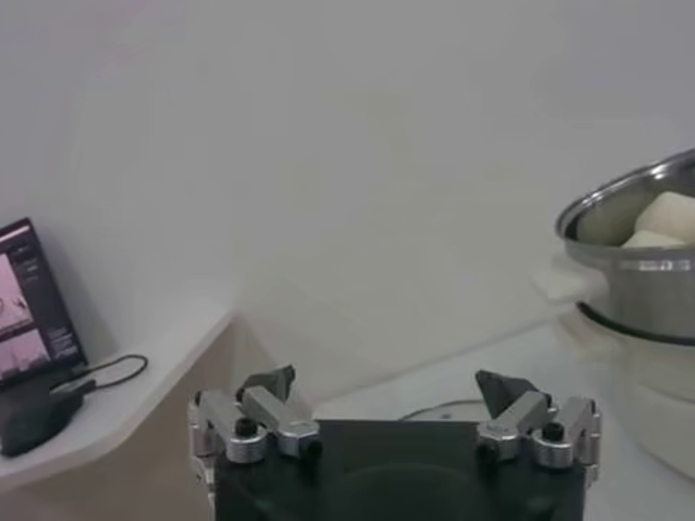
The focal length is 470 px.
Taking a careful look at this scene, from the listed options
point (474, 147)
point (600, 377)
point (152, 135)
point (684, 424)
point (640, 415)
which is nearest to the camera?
point (684, 424)

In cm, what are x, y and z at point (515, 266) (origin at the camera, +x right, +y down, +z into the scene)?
(25.4, 1.0, 68.9)

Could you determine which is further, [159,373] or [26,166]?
[26,166]

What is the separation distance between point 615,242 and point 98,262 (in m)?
0.753

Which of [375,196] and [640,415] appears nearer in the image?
[640,415]

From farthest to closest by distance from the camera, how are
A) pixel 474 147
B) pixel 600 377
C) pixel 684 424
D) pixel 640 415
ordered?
1. pixel 474 147
2. pixel 600 377
3. pixel 640 415
4. pixel 684 424

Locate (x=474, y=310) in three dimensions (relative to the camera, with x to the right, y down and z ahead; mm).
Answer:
(198, 78, 715)

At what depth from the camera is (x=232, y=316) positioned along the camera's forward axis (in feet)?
2.521

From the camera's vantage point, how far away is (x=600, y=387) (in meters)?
0.522

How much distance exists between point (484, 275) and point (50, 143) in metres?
0.705

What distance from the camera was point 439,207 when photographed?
0.684 meters

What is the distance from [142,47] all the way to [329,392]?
1.977 ft

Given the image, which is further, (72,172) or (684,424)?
(72,172)

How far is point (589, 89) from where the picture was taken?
61.5cm

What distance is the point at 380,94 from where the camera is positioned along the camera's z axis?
65.8 cm

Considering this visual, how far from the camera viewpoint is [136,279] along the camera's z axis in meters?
0.778

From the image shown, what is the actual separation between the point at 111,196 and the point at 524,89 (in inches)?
25.31

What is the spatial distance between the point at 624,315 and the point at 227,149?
575 millimetres

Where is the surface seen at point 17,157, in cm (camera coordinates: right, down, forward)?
(-52.2, -16.2, 75.7)

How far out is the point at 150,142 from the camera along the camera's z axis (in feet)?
2.369

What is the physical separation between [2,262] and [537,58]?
0.870 m

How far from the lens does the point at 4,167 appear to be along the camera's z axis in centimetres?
76.3

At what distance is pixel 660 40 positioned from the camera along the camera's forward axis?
0.587 m
